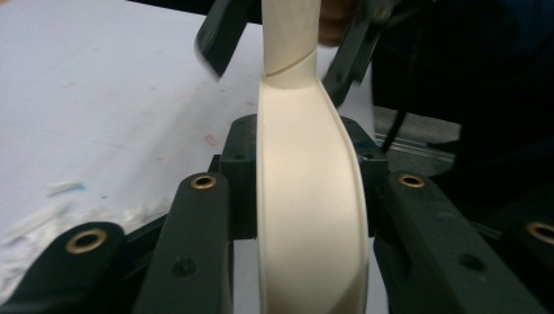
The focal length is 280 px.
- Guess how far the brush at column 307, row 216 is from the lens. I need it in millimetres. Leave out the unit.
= 69
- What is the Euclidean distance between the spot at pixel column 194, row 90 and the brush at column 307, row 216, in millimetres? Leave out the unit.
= 266
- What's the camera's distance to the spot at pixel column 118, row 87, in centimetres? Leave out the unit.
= 29.4
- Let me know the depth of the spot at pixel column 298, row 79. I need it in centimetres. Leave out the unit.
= 10.0
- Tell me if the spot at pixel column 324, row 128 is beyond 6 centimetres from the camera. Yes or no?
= Yes.
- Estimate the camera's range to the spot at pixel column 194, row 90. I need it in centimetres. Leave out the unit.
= 30.2
